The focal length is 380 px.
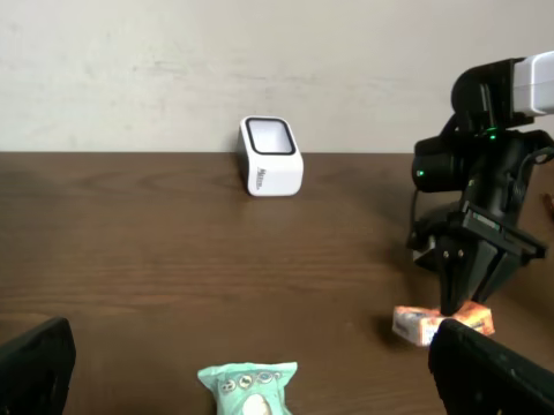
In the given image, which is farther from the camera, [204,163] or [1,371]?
[204,163]

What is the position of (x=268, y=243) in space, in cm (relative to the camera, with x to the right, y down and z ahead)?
(-1.3, 4.9, 50.4)

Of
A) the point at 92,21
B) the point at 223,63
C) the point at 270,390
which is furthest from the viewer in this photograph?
the point at 223,63

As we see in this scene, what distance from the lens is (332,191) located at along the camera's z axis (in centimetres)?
65.2

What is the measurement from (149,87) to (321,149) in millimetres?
348

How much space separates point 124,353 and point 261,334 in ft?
0.439

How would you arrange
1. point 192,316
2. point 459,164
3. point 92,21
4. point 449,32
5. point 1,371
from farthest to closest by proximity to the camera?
point 449,32 → point 92,21 → point 459,164 → point 192,316 → point 1,371

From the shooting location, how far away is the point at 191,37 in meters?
0.570

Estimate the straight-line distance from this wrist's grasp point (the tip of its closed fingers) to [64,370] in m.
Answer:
0.049

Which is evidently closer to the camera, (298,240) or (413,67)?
(298,240)

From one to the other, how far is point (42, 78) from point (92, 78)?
0.072 m

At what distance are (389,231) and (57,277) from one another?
1.499ft

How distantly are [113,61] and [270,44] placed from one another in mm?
250

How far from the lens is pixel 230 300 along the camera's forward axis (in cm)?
41.1

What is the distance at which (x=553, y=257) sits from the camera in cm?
60.6

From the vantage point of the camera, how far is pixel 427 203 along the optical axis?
0.674 metres

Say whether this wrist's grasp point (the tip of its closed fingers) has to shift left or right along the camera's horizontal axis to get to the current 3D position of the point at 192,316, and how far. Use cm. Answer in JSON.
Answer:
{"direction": "left", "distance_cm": 8.0}

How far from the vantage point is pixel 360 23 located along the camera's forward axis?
64.1 cm

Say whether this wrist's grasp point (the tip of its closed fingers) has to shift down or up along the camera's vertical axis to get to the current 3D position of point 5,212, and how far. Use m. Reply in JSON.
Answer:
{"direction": "up", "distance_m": 0.027}

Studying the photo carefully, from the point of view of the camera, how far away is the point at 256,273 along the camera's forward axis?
45.4 cm

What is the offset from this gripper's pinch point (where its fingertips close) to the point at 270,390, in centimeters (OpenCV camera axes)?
(0.2, 11.9, 21.8)

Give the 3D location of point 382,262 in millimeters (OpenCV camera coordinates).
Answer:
(141, 74, 518)

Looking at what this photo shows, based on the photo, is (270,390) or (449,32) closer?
(270,390)

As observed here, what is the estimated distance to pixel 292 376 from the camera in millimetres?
350

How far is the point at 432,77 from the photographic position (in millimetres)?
746

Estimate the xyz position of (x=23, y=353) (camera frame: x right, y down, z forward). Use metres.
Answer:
(-0.054, 0.031, 0.075)

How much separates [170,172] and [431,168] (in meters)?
0.389
